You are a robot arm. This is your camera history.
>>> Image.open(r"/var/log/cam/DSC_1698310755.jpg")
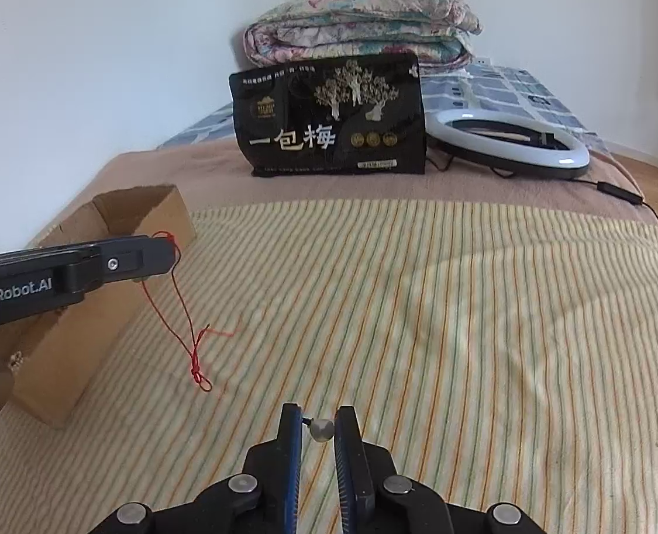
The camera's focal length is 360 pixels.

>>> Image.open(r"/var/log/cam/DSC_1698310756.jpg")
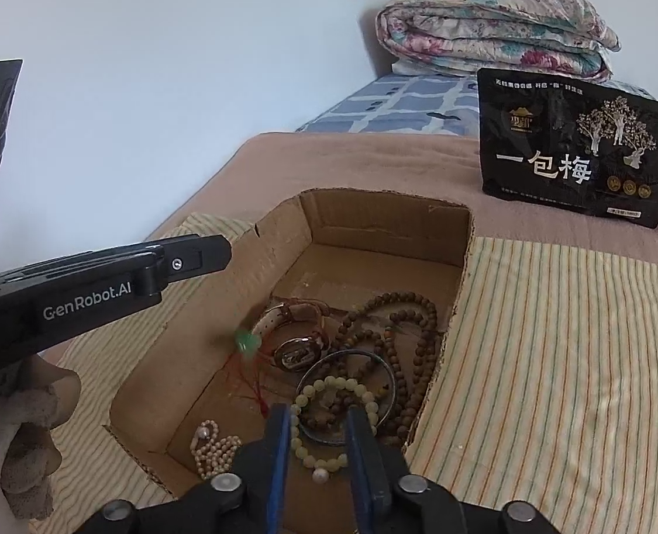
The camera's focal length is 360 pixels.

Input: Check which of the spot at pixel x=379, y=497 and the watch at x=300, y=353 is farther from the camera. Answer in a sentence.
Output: I'd go with the watch at x=300, y=353.
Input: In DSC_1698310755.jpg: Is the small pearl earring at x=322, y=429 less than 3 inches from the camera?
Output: no
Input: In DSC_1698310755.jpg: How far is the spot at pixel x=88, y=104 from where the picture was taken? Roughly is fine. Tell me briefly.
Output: Roughly 24 inches from the viewpoint.
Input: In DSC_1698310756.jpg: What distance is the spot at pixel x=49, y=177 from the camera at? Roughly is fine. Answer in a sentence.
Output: I'd say 14 inches.
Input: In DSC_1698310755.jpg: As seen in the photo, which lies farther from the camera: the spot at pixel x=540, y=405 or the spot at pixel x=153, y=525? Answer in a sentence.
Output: The spot at pixel x=540, y=405 is farther.
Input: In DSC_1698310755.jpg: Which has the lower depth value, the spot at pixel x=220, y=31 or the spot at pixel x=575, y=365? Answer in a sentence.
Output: It looks like the spot at pixel x=575, y=365 is nearer.
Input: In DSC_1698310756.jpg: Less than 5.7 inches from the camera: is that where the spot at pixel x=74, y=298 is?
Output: yes
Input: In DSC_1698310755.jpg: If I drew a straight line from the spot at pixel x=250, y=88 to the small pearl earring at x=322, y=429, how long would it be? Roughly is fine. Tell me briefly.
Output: Roughly 17 inches.
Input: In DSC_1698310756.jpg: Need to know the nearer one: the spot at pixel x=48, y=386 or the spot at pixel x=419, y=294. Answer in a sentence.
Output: The spot at pixel x=48, y=386 is the nearer one.
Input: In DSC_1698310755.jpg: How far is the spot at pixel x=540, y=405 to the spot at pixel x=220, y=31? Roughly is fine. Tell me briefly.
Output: Around 50 inches, point to point.
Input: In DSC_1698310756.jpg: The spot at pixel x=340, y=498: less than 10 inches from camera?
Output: yes
